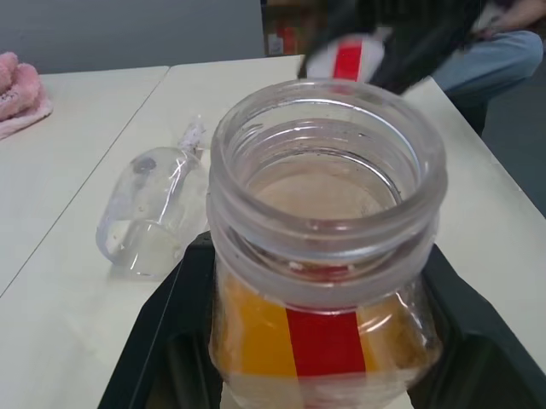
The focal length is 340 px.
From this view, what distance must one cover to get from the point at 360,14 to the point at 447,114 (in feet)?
0.98

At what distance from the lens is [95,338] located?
8.19 inches

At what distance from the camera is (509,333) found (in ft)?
0.20

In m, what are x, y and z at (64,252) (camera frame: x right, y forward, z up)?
(-0.166, 0.268, -0.038)

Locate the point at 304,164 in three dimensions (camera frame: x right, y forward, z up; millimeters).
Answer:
(7, 78, 10)

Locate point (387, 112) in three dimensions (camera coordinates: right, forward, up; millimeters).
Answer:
(23, 68, 19)

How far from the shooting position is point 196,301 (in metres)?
0.06

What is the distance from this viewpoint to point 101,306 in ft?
0.74

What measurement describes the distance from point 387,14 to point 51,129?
0.45 metres

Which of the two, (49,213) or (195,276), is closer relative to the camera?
(195,276)

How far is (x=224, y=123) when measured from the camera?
0.220 ft

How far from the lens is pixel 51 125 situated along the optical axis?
0.45 m

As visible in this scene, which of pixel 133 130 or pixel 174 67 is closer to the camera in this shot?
pixel 133 130

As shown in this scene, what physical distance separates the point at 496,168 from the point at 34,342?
1.249 ft

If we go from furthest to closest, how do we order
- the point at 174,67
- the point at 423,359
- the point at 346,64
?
the point at 174,67, the point at 346,64, the point at 423,359

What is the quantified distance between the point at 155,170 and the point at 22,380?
15.1 cm

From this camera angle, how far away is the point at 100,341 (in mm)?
206

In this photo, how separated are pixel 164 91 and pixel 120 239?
0.33 metres

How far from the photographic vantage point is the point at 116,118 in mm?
449

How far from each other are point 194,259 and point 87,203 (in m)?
0.29

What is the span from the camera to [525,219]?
249 mm

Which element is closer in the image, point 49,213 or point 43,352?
point 43,352

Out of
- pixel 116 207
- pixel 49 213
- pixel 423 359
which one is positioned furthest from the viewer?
pixel 49 213
